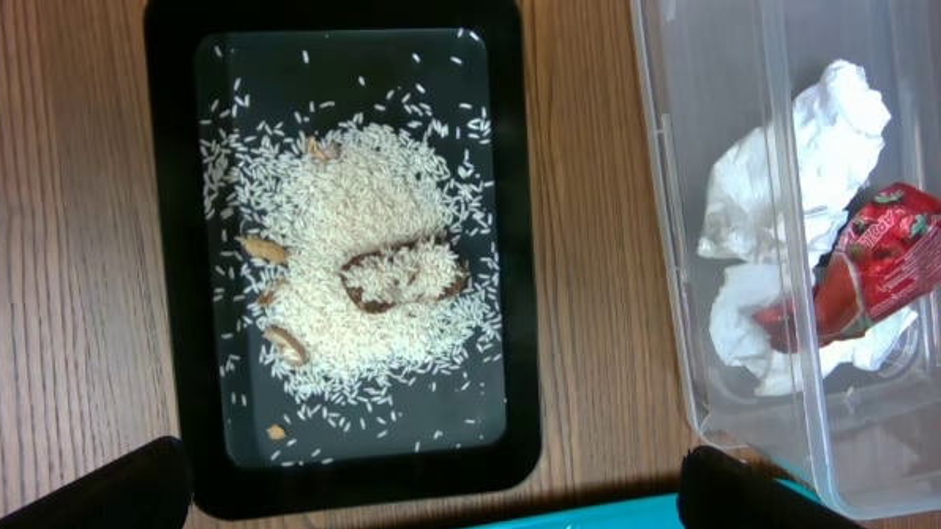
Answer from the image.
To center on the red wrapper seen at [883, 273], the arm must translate right.
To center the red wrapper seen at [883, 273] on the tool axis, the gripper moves 26.5 centimetres right and 5.4 centimetres down.
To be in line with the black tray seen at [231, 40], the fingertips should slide 11.5 centimetres left.
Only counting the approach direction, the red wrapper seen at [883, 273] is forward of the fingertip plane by 20.4 centimetres.
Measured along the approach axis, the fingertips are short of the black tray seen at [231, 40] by 24.4 centimetres.
